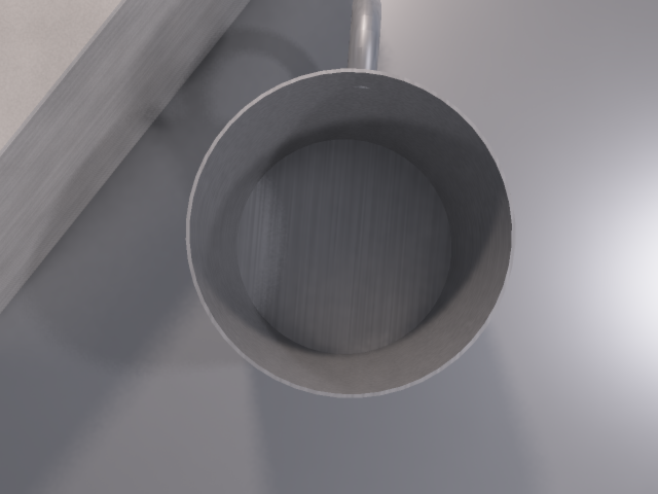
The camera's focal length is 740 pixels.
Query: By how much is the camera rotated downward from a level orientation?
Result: 87°
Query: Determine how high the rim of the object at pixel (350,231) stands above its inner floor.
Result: 0.096 m
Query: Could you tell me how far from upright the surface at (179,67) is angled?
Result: 0°
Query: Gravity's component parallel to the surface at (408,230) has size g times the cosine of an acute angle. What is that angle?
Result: 90°
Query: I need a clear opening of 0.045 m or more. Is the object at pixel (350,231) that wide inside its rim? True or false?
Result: True
